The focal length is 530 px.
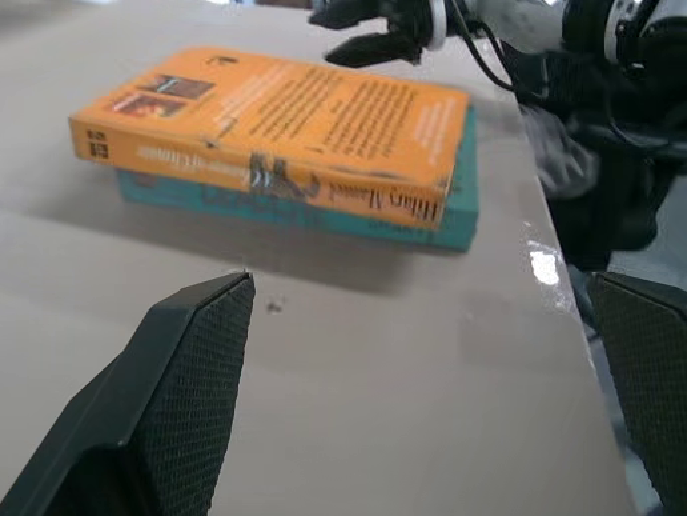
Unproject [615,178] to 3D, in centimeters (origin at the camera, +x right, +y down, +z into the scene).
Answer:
(44.3, -13.0, 83.0)

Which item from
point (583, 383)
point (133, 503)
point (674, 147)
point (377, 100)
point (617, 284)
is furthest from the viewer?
point (674, 147)

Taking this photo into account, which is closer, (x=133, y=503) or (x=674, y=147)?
(x=133, y=503)

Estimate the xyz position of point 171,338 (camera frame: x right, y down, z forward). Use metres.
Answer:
(-0.023, 0.011, 0.072)

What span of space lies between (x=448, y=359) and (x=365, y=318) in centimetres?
4.9

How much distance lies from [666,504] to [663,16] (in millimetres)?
416

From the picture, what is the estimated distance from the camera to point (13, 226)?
1.071 feet

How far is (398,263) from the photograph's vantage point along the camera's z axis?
32.0cm

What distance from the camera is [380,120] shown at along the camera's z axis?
1.121ft

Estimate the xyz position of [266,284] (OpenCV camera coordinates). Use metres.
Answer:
(-0.043, 0.015, 0.299)

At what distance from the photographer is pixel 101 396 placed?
0.064 m

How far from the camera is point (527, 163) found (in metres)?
0.419

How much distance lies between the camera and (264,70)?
15.53 inches

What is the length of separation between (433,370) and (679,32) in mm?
317

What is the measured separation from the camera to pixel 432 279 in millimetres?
311

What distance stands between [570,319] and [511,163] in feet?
0.562

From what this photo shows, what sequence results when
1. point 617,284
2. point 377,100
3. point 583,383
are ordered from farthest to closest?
point 377,100 → point 583,383 → point 617,284

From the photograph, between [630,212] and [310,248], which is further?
[630,212]

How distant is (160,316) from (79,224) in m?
0.291

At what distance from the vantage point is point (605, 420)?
0.793 feet

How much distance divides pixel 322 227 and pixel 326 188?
4.8 cm

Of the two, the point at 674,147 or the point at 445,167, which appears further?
the point at 674,147

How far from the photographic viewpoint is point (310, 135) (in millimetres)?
320
